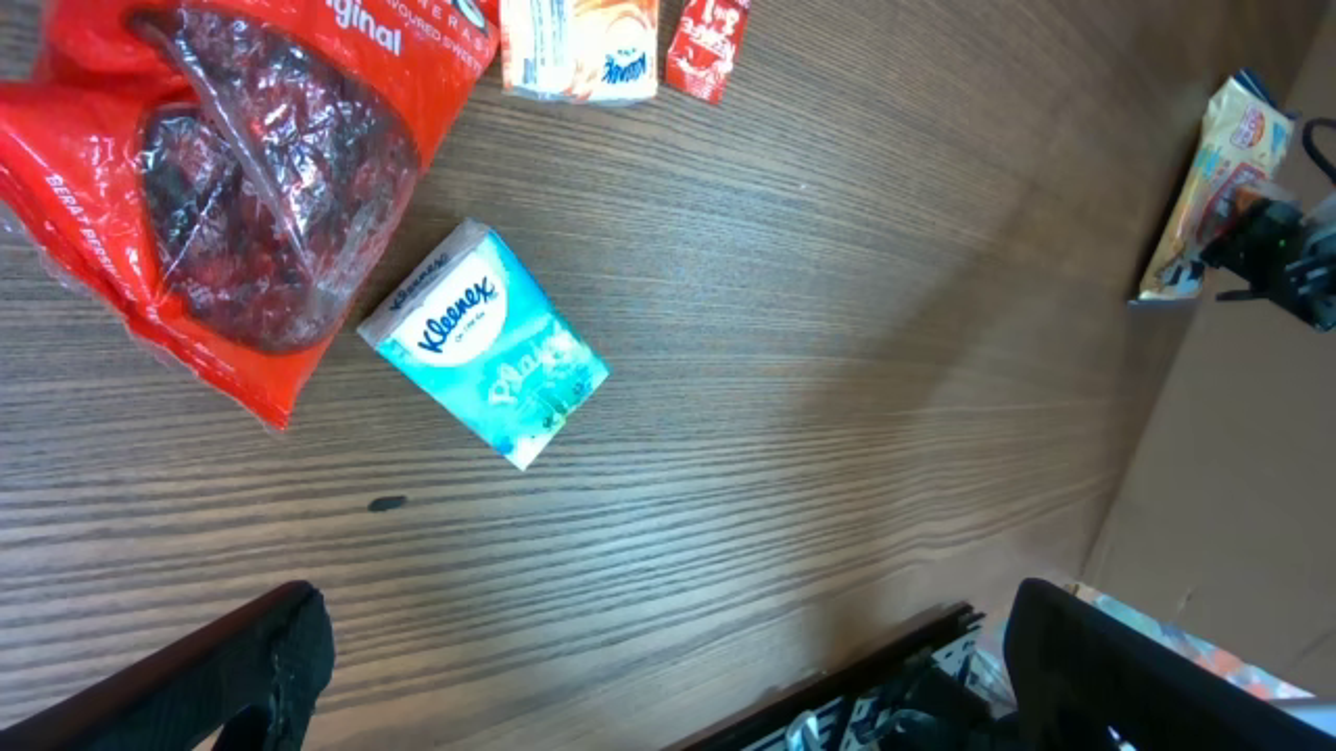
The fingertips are 0.167 m off the tabletop.
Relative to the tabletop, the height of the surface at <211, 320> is 0.038 m.
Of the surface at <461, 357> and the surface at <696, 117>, the surface at <461, 357> is higher.
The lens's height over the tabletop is 0.224 m.
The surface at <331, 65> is 0.050 m above the tabletop.
